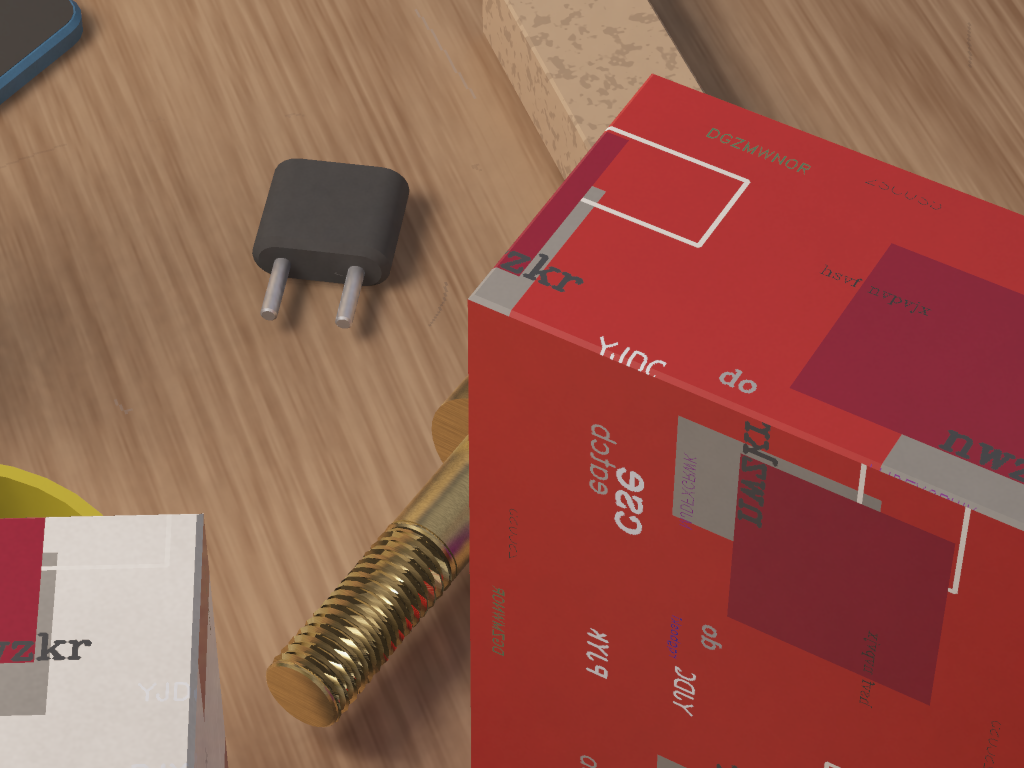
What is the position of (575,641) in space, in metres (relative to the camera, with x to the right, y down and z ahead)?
(0.011, 0.046, 0.599)

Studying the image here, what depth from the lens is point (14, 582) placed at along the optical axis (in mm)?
400

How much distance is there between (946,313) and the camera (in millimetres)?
547

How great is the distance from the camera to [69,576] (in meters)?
0.400

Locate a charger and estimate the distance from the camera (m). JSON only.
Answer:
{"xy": [329, 229], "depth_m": 0.846}

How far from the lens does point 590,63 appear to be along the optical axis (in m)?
0.872

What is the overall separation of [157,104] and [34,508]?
0.835 ft

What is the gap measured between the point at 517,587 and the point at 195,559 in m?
0.199

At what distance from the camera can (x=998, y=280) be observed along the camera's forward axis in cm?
55.2

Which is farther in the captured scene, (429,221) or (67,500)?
(429,221)

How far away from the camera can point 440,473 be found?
77.4cm

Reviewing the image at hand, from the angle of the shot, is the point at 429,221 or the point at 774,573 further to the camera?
the point at 429,221

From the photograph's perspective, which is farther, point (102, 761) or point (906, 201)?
point (906, 201)

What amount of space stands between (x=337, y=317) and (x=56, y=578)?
1.426ft

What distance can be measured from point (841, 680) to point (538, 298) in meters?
0.084

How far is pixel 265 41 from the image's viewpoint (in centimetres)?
91.7

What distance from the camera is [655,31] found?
880mm

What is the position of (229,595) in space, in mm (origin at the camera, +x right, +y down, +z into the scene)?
(-66, 50, 784)
